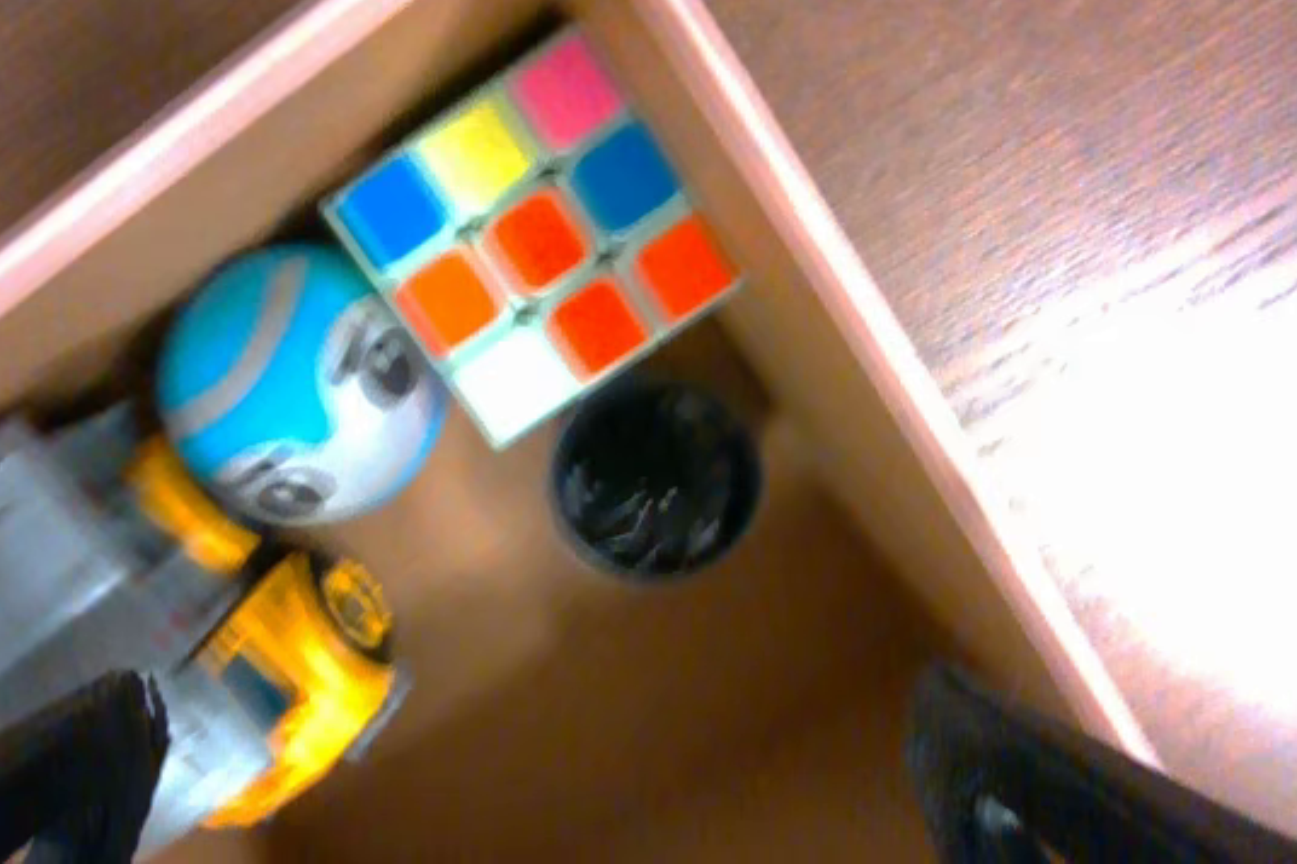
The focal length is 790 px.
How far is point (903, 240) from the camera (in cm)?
20.6
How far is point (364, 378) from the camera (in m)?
0.162
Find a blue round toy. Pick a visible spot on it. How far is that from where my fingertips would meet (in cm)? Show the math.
Where the fingertips would meet: pixel (531, 709), depth ≈ 9.5 cm
Blue round toy: pixel (298, 388), depth ≈ 15.8 cm
Ahead = object depth - fingertip depth = 15.8 - 9.5 = 6.3 cm
Right of the fingertips ≈ -4.7 cm
Down from the fingertips ≈ -4.2 cm
Distance = sqrt(ahead^2 + right^2 + down^2) = sqrt(6.3^2 + (-4.7)^2 + (-4.2)^2) = 8.9 cm
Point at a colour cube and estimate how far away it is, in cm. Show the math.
Position in the image: (528, 238)
Opposite edges: (446, 115), (623, 366)
Apparent span = sqrt((623 - 446)^2 + (366 - 115)^2) = 307 px
Actual span ≈ 5.9 cm
Depth = focal length * actual span / apparent span = 790 * 5.9 / 307 = 15.2 cm
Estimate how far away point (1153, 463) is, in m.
0.216
